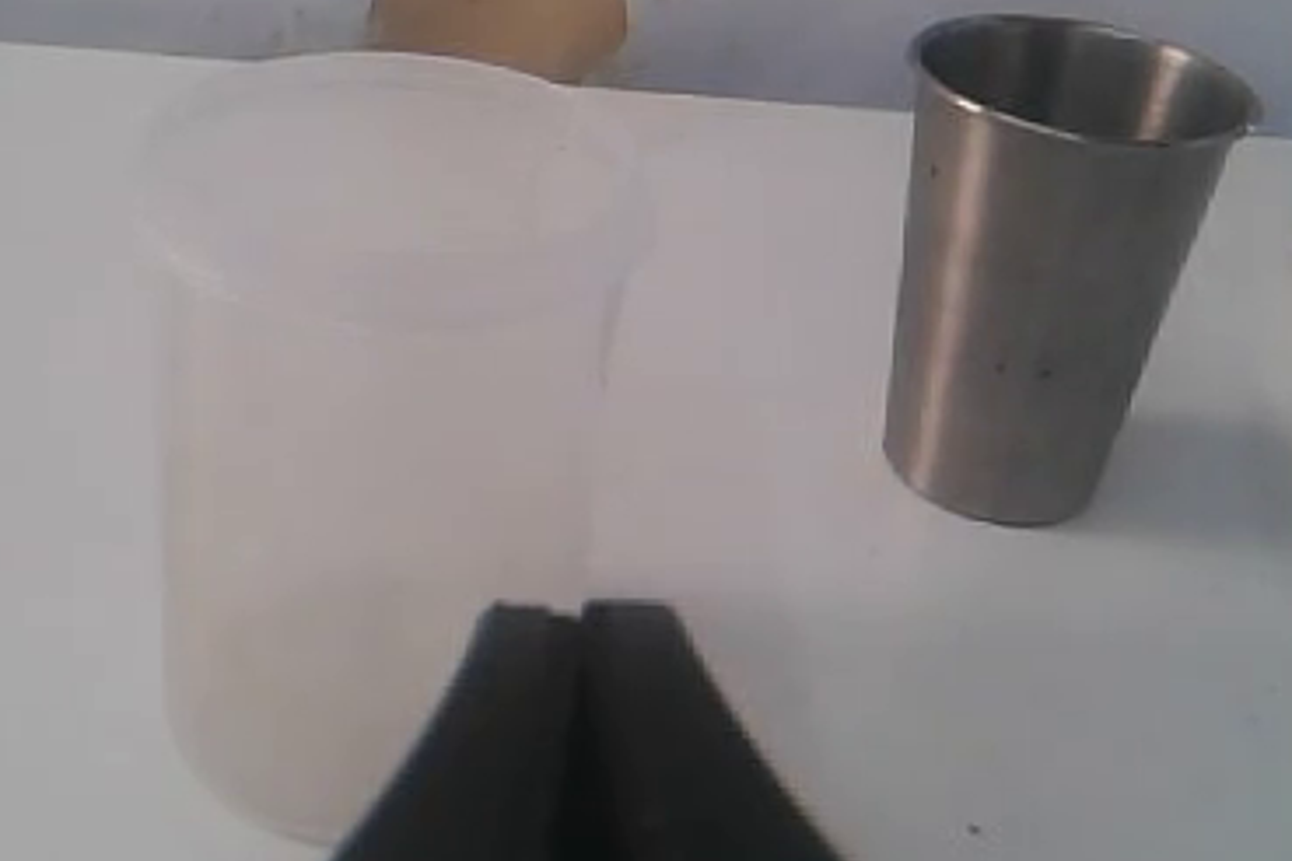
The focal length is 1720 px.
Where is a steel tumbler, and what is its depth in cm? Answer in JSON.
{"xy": [1052, 267], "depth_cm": 42.5}
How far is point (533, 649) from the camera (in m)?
0.107
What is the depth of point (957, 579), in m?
0.449
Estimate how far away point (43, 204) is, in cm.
61.2
